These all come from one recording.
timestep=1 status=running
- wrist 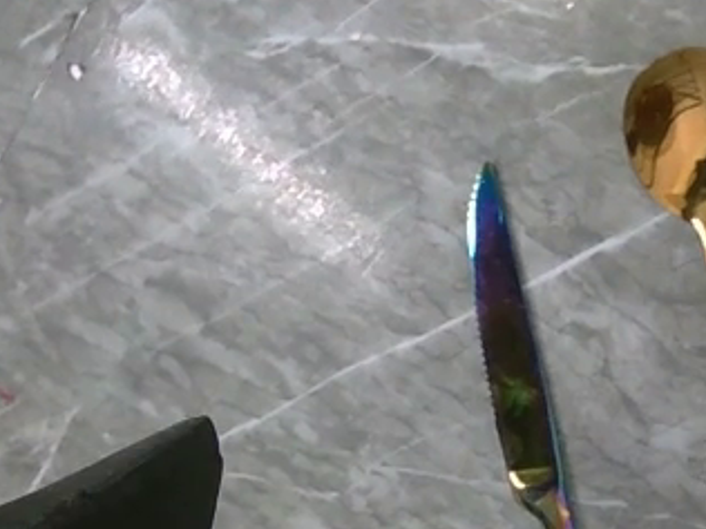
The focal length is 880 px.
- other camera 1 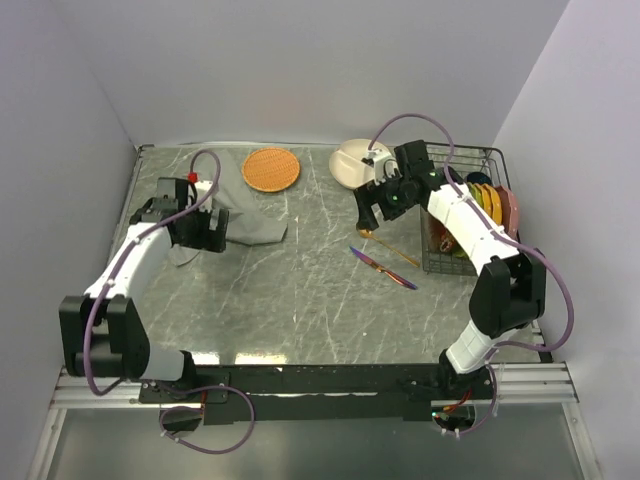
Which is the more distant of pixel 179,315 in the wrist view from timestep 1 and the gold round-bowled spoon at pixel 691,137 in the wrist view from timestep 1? Pixel 179,315 in the wrist view from timestep 1.
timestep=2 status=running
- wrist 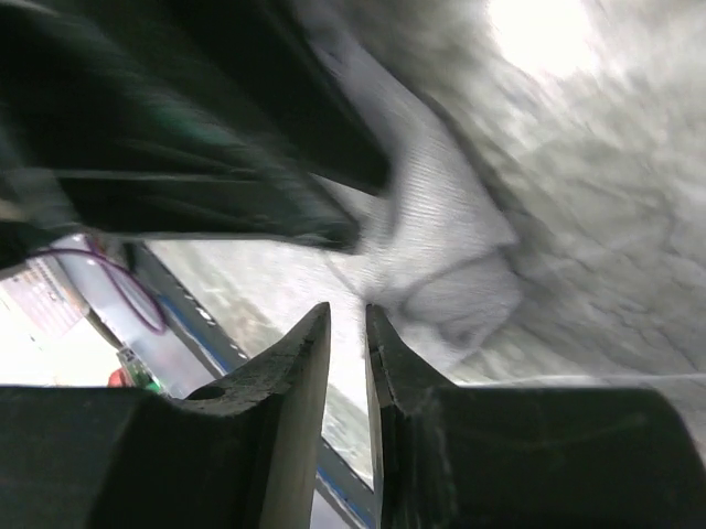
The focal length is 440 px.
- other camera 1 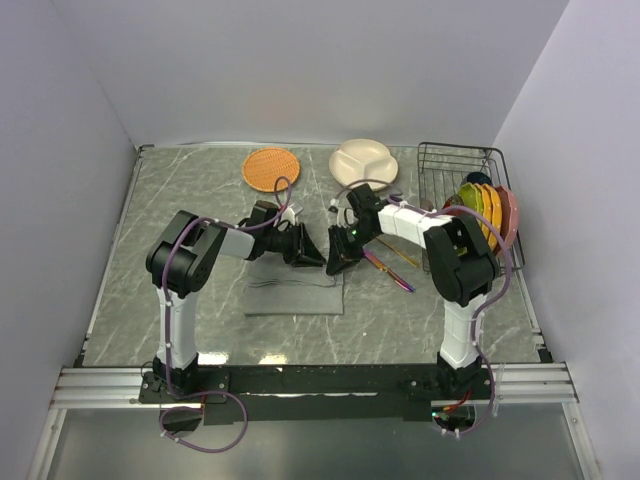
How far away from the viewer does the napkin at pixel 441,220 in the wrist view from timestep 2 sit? About 137 mm.
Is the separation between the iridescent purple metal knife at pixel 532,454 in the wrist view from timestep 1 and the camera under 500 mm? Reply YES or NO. YES.
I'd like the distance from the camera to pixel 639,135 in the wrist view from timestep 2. About 92 mm.
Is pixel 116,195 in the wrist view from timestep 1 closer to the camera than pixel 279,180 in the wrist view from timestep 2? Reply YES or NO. NO.
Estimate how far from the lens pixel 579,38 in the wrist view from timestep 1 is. About 273 mm.
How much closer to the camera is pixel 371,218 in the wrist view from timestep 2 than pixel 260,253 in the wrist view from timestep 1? 161 mm.
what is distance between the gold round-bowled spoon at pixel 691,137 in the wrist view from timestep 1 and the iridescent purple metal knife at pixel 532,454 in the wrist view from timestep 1 About 120 mm.
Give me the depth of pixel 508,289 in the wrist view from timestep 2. About 138 mm.
